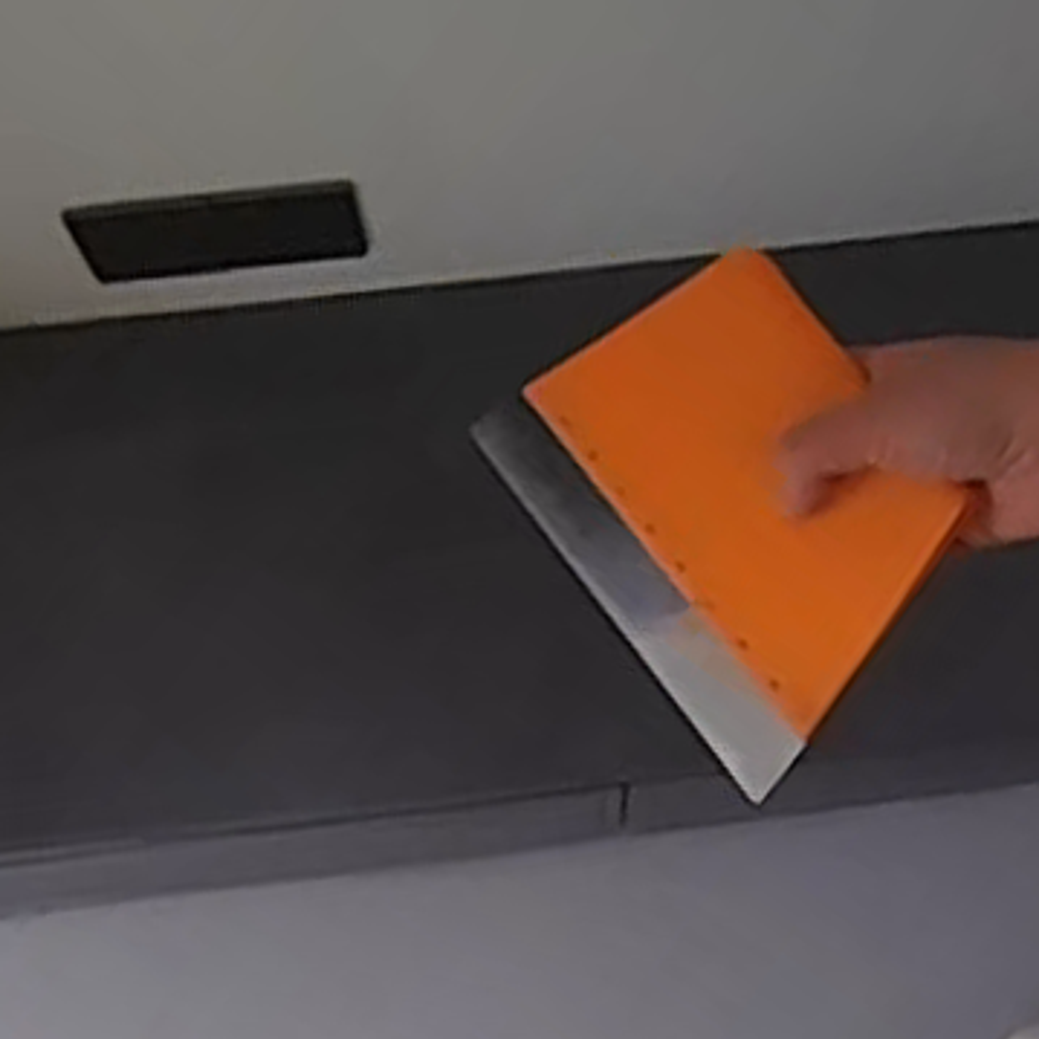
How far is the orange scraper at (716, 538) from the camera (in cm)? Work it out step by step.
Endpoints: (527, 381), (807, 748)
Actual size ~ 16.0 cm
Size in pixels = sqrt((807 - 527)**2 + (748 - 381)**2) = 462 px
Focal length ~ 1750 px
Depth = focal length * actual size / size in pixels = 1750 * 16.0 / 462 = 60.6 cm
